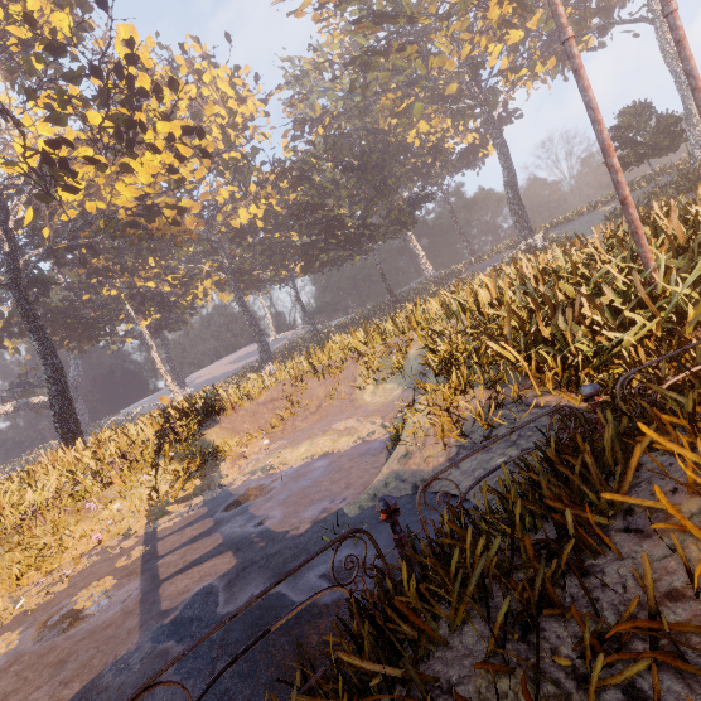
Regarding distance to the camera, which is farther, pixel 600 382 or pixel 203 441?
pixel 203 441

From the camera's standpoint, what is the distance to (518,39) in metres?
29.0

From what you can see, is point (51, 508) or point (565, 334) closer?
point (565, 334)

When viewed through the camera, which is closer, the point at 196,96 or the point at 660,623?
the point at 660,623

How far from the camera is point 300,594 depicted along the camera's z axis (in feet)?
15.3

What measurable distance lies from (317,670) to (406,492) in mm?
2966

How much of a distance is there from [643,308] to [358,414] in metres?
7.60

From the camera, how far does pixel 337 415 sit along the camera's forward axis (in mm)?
13115

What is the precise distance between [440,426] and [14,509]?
43.3 ft

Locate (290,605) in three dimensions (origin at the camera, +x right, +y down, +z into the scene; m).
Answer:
(-0.67, 2.87, 4.54)

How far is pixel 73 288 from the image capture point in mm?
40666

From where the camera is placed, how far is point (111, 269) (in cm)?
3900

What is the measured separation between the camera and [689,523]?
1.62m

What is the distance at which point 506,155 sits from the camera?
35.9 meters

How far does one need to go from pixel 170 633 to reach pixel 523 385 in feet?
19.2

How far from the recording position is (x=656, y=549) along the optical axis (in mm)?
1809

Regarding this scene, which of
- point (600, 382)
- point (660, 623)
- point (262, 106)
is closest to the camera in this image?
point (660, 623)

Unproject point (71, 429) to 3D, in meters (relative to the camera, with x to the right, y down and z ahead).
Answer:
(-14.75, 4.18, 21.69)

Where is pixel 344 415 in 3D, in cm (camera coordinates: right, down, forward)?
(-16, 201, 1247)

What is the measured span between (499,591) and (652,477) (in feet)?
3.95

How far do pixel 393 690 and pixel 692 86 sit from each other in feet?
30.0

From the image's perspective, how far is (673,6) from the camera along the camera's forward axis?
630cm

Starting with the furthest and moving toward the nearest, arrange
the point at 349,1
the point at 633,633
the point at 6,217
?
the point at 349,1, the point at 6,217, the point at 633,633
